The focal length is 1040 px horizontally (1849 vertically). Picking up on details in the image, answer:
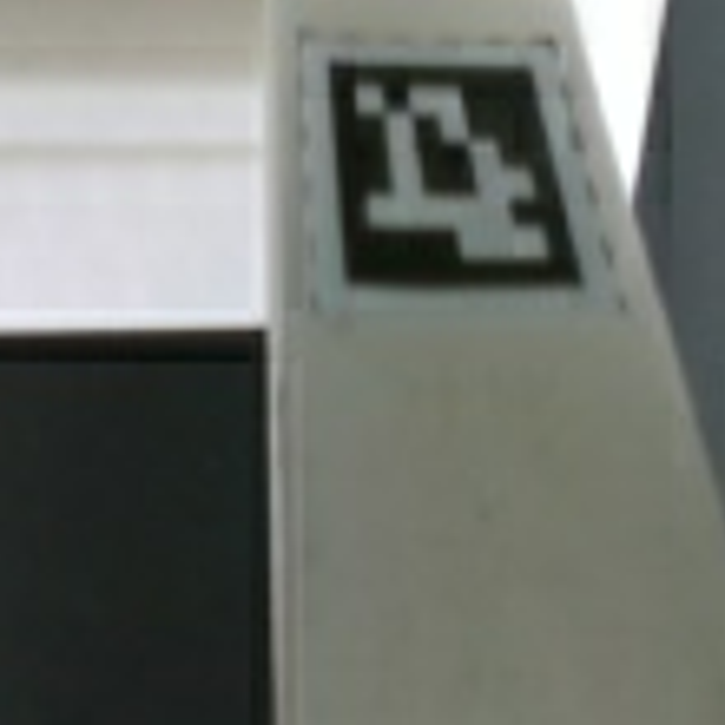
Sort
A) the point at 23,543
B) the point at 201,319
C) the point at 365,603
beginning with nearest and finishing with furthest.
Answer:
the point at 365,603, the point at 201,319, the point at 23,543

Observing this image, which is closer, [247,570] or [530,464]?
[530,464]

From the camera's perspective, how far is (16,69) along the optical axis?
0.540 ft

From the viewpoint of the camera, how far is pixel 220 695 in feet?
0.879

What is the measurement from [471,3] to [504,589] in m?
0.043

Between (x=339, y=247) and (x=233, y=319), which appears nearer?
(x=339, y=247)

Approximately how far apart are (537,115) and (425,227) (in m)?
0.015

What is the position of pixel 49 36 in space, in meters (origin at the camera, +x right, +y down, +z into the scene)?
(-0.051, -0.030, 0.168)

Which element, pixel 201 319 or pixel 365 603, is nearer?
pixel 365 603

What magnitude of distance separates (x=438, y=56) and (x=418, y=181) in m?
0.012

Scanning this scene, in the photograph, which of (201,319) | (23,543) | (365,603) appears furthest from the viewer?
(23,543)

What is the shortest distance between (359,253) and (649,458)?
2.5cm

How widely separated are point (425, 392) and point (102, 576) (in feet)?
0.599

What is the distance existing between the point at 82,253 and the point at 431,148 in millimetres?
97

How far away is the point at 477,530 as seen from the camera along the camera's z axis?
74mm

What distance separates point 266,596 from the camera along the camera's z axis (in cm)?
25.4

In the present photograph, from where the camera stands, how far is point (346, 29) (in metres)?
0.100

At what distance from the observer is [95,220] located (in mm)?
172

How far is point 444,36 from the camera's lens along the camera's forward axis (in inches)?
3.97

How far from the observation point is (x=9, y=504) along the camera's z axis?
0.777 ft

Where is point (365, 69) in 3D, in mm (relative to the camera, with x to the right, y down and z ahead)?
(0, -16, 97)

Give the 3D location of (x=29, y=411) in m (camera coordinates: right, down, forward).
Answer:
(-0.072, 0.006, 0.226)

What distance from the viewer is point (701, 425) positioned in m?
0.241
